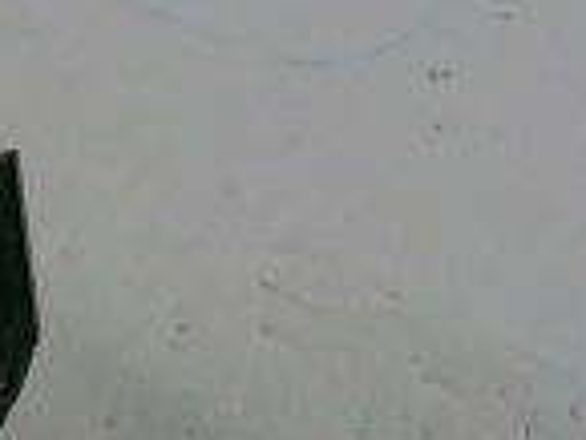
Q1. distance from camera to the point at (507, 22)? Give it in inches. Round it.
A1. 10

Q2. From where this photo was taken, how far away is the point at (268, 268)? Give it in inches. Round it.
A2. 7

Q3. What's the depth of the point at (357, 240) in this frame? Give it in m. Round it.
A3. 0.19

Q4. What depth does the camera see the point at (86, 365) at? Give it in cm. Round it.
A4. 17

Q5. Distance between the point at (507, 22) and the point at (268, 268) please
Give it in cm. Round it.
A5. 11

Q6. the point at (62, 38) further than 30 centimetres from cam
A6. Nope

